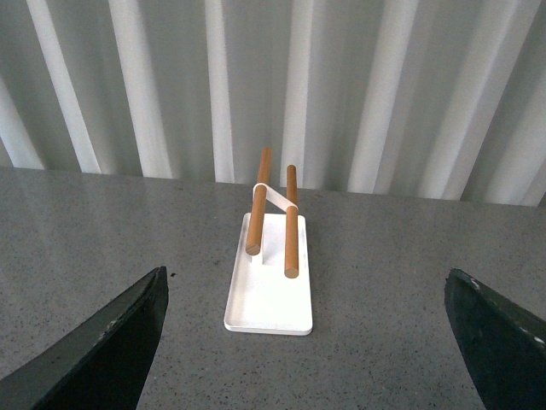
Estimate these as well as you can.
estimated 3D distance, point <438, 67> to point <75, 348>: 0.68 m.
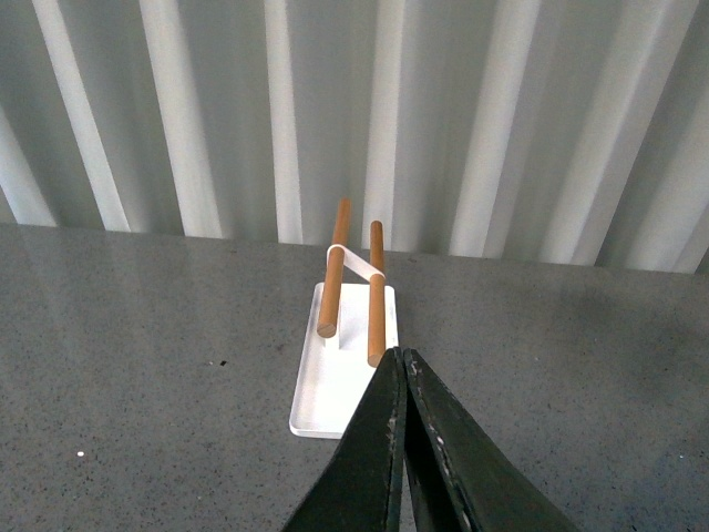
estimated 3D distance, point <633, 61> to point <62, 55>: 0.74 m.
